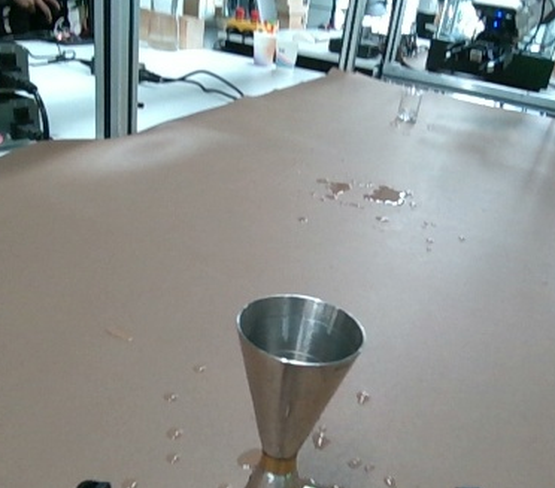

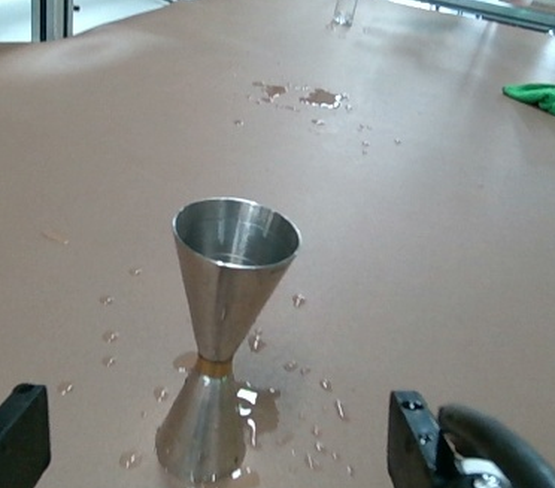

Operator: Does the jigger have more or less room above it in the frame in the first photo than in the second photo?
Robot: more
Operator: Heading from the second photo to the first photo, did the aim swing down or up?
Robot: up
